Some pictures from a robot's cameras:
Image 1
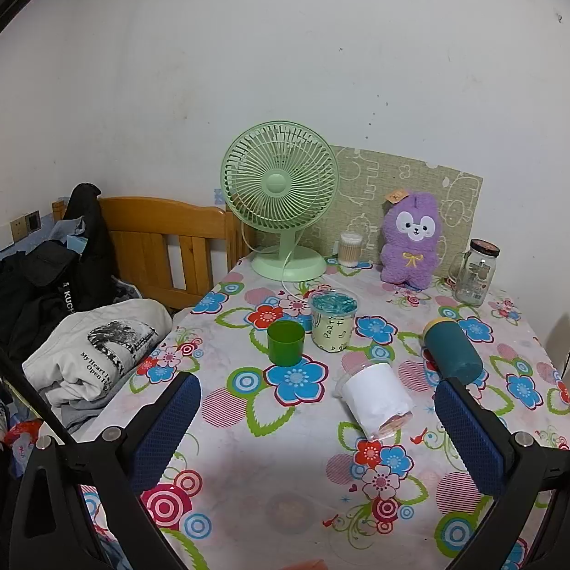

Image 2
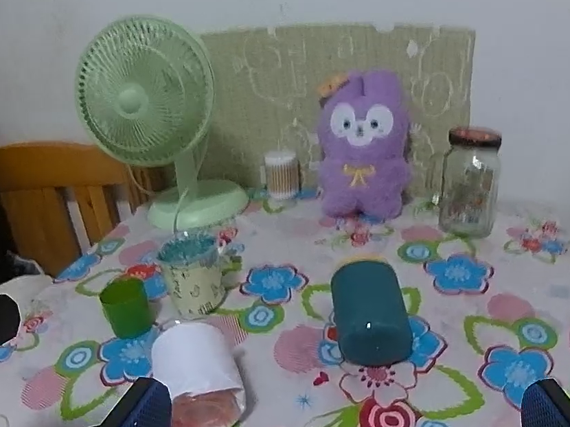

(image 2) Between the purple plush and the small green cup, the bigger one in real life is the purple plush.
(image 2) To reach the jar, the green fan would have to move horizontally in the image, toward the right.
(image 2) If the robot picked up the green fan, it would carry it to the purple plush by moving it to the right in the frame.
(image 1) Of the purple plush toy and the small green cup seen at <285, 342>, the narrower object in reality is the small green cup.
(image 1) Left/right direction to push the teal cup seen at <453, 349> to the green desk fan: left.
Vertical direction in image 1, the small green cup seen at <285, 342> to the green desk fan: up.
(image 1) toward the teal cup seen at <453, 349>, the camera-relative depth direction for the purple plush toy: closer
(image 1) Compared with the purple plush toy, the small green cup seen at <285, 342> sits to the left in the photo.
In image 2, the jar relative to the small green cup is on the right.
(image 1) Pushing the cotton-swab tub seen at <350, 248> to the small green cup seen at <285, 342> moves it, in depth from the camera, closer
